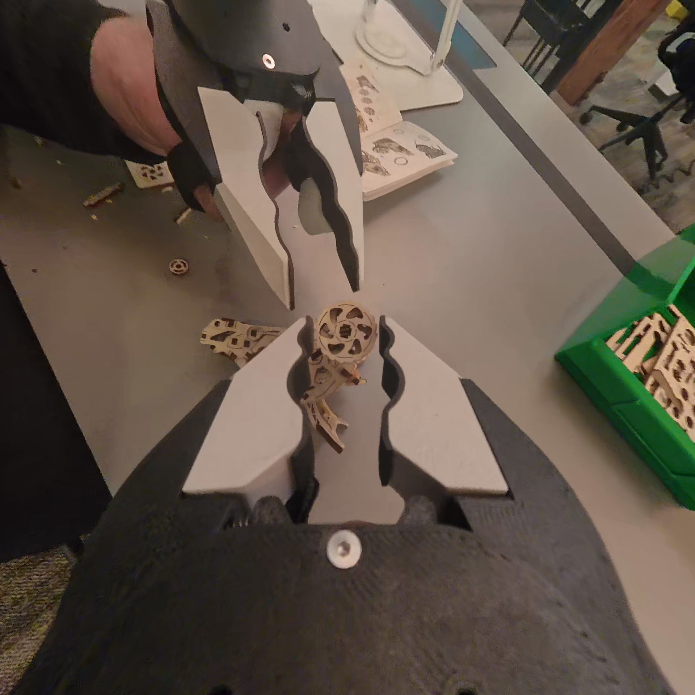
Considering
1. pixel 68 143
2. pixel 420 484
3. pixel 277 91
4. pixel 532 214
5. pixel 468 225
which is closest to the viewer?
pixel 420 484

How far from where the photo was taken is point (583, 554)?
5.3 cm

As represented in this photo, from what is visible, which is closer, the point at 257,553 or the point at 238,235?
the point at 257,553

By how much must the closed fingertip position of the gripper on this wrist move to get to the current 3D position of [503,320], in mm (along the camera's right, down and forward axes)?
(160, -13, 147)

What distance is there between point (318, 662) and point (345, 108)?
218 millimetres

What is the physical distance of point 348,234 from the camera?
0.166m

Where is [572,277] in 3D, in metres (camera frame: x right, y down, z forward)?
(0.273, -0.084, 0.353)

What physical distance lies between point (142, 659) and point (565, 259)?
46.4 centimetres

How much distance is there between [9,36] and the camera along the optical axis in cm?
15.5

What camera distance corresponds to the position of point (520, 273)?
0.331 meters

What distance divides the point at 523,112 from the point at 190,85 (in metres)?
0.546

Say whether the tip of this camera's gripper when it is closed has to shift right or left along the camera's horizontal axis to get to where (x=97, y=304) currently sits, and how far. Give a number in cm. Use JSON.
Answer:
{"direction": "left", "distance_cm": 17.3}

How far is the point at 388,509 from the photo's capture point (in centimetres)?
20.8

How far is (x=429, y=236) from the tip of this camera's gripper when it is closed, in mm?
210

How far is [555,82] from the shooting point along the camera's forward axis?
4.941 ft

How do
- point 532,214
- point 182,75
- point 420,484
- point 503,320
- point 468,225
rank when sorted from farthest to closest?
1. point 532,214
2. point 468,225
3. point 503,320
4. point 182,75
5. point 420,484

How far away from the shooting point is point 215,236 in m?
0.243

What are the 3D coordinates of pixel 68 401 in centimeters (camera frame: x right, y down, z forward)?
(-16.8, 3.3, 17.6)

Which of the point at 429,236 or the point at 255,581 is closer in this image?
the point at 255,581

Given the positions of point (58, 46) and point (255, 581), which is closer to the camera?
point (255, 581)

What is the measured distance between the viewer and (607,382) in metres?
0.256

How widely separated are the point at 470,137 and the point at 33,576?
46.01 inches

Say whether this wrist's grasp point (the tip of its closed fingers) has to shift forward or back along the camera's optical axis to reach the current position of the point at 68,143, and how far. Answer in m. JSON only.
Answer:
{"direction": "forward", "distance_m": 0.044}

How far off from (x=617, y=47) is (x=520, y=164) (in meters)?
2.498

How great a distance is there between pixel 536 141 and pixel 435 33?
0.246m

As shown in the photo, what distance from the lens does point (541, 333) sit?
1.010ft

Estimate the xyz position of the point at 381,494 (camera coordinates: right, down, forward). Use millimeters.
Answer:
(24, 106, 210)
